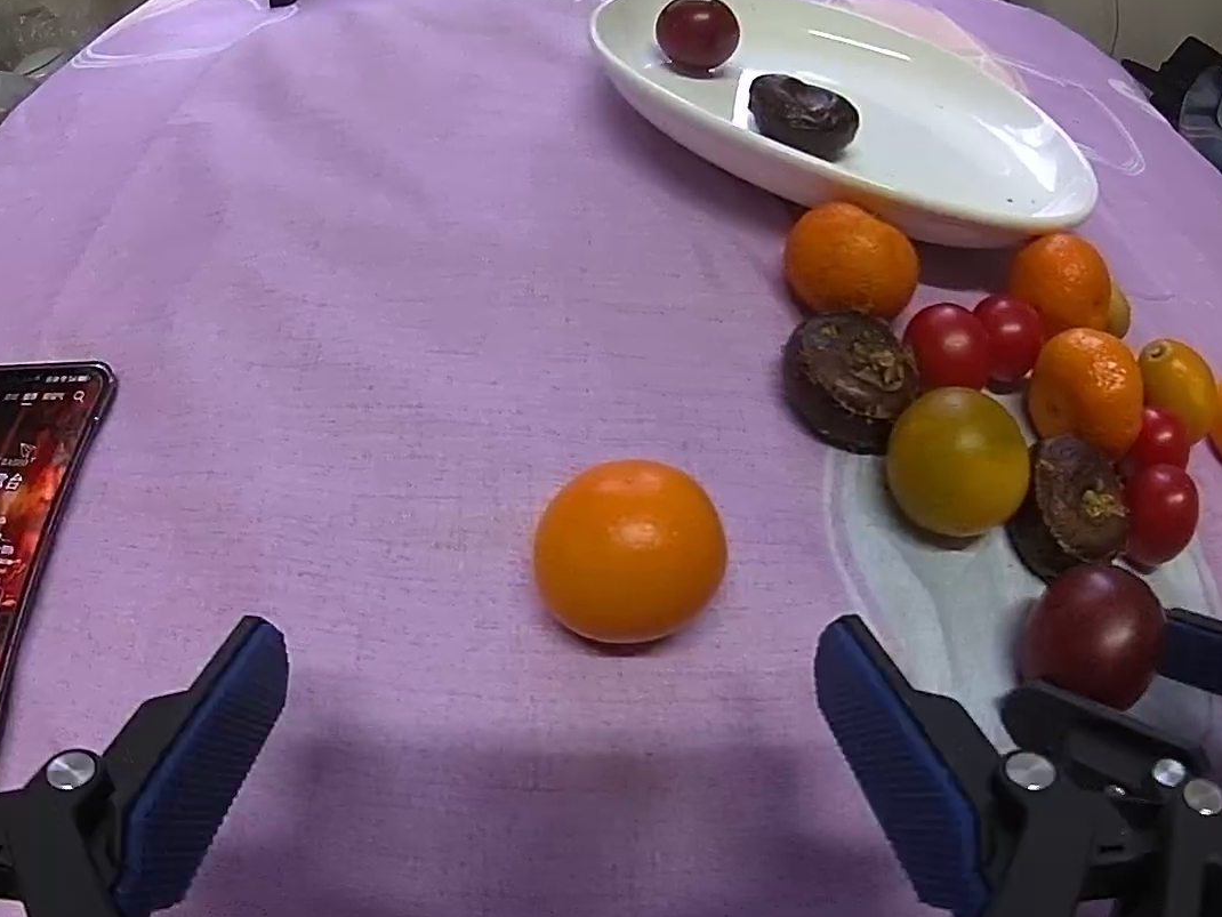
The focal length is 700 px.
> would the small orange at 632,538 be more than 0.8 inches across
yes
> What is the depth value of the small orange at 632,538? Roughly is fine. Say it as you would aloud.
five inches
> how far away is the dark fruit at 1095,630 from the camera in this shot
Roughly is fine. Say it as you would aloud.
five inches
